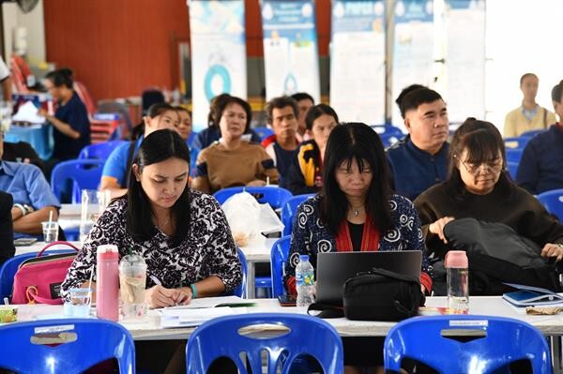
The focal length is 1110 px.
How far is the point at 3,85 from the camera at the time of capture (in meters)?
11.2

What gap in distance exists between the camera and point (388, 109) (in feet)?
46.5

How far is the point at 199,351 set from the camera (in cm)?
308

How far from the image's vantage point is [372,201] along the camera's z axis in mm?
4156

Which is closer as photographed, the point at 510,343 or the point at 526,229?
the point at 510,343

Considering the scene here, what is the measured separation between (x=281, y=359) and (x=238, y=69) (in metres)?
8.93

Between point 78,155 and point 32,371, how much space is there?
26.0ft

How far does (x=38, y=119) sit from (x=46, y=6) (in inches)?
299

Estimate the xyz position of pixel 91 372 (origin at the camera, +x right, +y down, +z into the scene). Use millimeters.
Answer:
(-555, 542, 3230)

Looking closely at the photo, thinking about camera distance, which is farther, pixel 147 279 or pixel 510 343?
pixel 147 279

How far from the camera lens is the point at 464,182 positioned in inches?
189

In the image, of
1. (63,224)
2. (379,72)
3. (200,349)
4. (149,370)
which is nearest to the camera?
(200,349)

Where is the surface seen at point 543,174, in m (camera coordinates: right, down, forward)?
(1.63, -0.08, 6.86)

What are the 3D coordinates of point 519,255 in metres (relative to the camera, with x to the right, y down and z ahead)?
(0.96, 0.28, 4.45)

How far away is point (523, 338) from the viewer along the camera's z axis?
3080 millimetres

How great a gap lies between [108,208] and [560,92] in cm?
362

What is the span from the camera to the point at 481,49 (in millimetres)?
12078

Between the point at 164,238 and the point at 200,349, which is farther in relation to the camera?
the point at 164,238

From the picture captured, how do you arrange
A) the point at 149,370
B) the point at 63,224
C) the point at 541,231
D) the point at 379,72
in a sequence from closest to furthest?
the point at 149,370 → the point at 541,231 → the point at 63,224 → the point at 379,72

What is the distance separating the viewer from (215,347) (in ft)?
10.2

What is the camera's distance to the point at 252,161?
7.55 m

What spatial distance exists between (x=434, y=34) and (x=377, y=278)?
10.1m

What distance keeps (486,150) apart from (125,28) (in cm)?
1473
